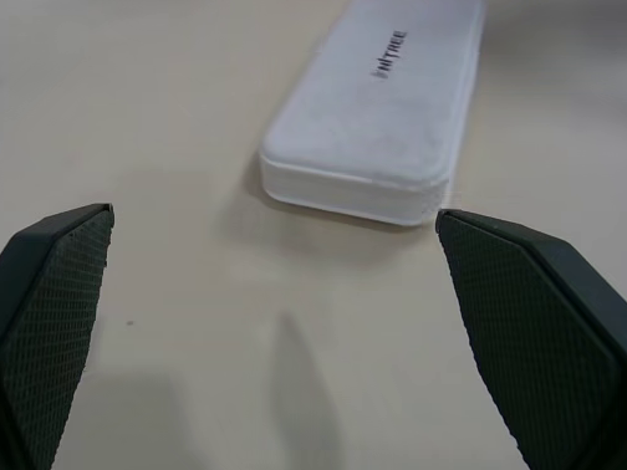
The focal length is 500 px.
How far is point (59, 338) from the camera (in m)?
0.074
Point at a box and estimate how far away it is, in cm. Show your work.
Location: (377, 110)
Edges: (298, 81), (467, 116)
Size in the image = sqrt((467 - 298)^2 + (116 - 81)^2) = 173 px
Actual size: about 7.4 cm
Depth = focal length * actual size / size in the image = 500 * 7.4 / 173 = 21.4 cm
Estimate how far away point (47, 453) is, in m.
0.069
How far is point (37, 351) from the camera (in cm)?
6.7
